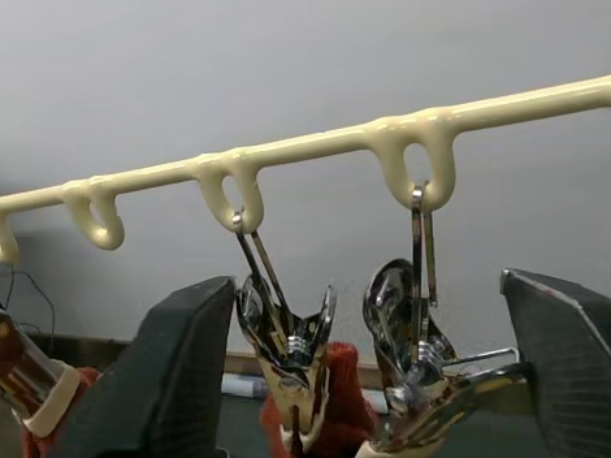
Distance of the point at (176, 359) from the lens in inches?
=> 2.9
What's the camera's distance to the point at (196, 293) in inches?
=> 3.7
Tell me the distance from the viewpoint to the point at (189, 357). Give it in inches.
=> 3.0
how far between the point at (196, 293) and the point at (216, 393)
Give it in inches.
=> 0.7
Find the distance between the point at (176, 359) and the point at (148, 380). Give it in inches.
=> 0.2
Tell me the distance from the viewpoint to the point at (525, 358). Give it in inches.
=> 3.8
For the log: distance between the point at (189, 357) and the point at (525, 358) in inches?
=> 2.5
I need to know if the point at (216, 393) is closer than 2.5 inches to the camera. Write 1 for yes and 0 for no.
=> 0
